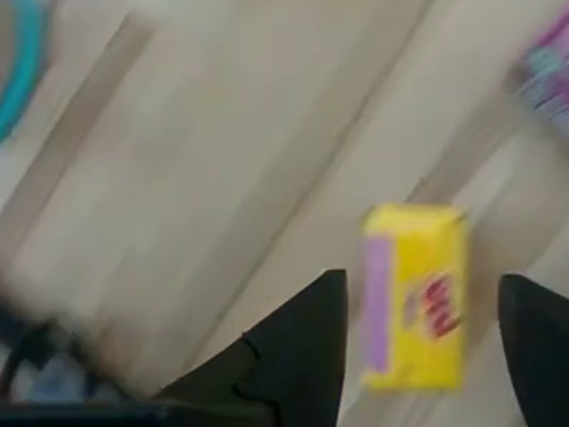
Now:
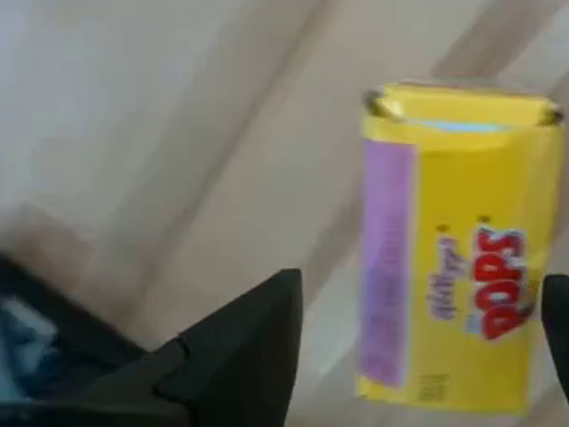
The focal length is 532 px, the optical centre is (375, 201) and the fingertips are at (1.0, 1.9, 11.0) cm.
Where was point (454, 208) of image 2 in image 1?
[414, 267]
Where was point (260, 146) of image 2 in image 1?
[284, 255]
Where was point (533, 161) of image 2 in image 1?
[452, 241]
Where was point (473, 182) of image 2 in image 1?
[423, 253]
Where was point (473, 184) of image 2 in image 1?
[423, 253]
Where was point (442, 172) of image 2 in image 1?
[407, 248]
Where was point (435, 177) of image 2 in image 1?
[404, 251]
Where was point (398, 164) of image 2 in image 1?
[384, 245]
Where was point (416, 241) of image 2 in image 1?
[394, 286]
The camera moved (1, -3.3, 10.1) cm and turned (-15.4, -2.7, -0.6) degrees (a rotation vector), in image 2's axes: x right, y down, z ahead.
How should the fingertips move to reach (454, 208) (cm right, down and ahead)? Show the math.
In image 1: (414, 267)
Lens distortion: small
With the camera's turn undone = (414, 267) rotated by (15.4, 2.7, 0.6) degrees = (440, 124)
Parallax in y = 124 − 208 = -84 px
Pixels from centre = 124 − 201 = -77 px
Depth = (focal length × move down − pixels from centre × move ahead) ÷ parallax = (532 × (-3.3) − (-77) × 10.1) ÷ (-84) = (-1755.6 − (-777.7)) ÷ (-84) = -977.9 ÷ (-84) = 11.6 cm
Right of the camera = (x − centre x) × depth ÷ focal length = (454 − 375) × 11.6 ÷ 532 = 1.7 cm
Down from the camera = (y − centre y) × depth ÷ focal length = (208 − 201) × 11.6 ÷ 532 = 0.2 cm
From the fingertips = (right, down, depth) − fingertips = (1.7, 0.2, 11.6) − (1.0, 1.9, 11.0) = (0.7, -1.7, 0.6) cm
Between the fingers? maybe
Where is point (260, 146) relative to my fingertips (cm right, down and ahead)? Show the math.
In image 1: (284, 255)
Lens distortion: small
With the camera's turn undone = (284, 255) rotated by (15.4, 2.7, 0.6) degrees = (309, 110)
Parallax in x = 309 − 260 = 49 px
Pixels from centre = 309 − 375 = -66 px
Depth = (focal length × move right − pixels from centre × move ahead) ÷ parallax = (532 × 1 − (-66) × 10.1) ÷ 49 = (532 − (-666.6)) ÷ 49 = 1198.6 ÷ 49 = 24.5 cm
Right of the camera = (x − centre x) × depth ÷ focal length = (260 − 375) × 24.5 ÷ 532 = -5.3 cm
Down from the camera = (y − centre y) × depth ÷ focal length = (146 − 201) × 24.5 ÷ 532 = -2.5 cm
From the fingertips = (right, down, depth) − fingertips = (-5.3, -2.5, 24.5) − (1.0, 1.9, 11.0) = (-6.3, -4.4, 13.5) cm
Between the fingers? no
